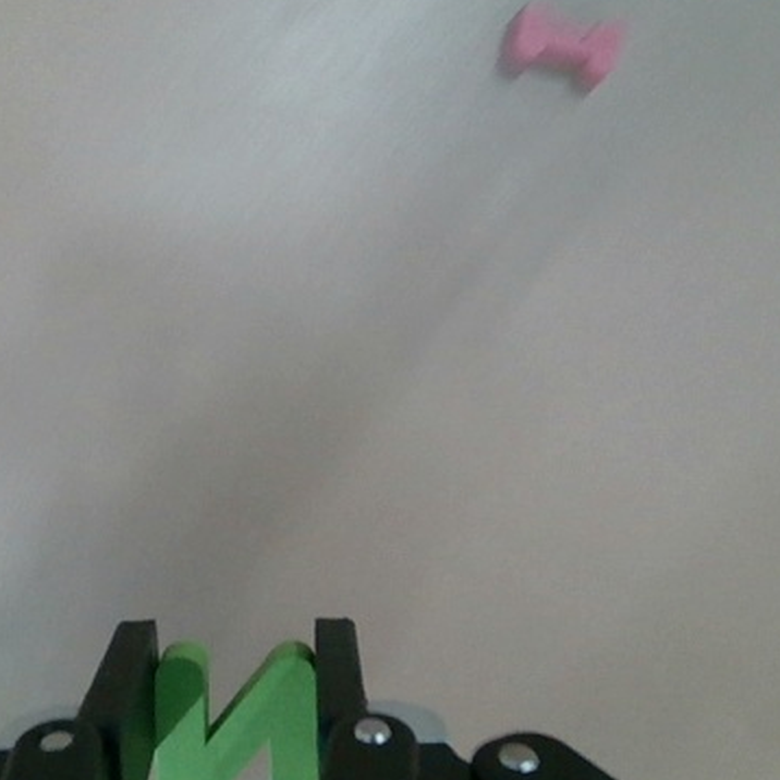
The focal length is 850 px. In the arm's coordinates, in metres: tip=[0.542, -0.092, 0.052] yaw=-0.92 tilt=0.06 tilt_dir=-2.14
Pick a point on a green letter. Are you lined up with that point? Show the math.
Green letter: at (229, 733)
Spot straight below the gripper: (235, 661)
Gap right in the image ~ -0.001 m
Gap up in the image ~ -0.004 m
Image right, in the arm's axes = (cos(yaw), sin(yaw)) = (cos(-0.92), sin(-0.92)) = (0.606, -0.796)
Image up, in the arm's axes = (-sin(yaw), cos(yaw)) = (0.796, 0.606)
Move = gap right * image right + gap up * image up = -0.001 * (0.606, -0.796) + (-0.004) * (0.796, 0.606) = (-0.004, -0.002) m
Goal = tip + move = (0.542, -0.092) + (-0.004, -0.002) = (0.538, -0.094) m
Length of the move = sqrt((-0.004)**2 + (-0.002)**2) = 0.004 m
Lined up (within 0.02 m)? 0.004 < 0.02, so yes
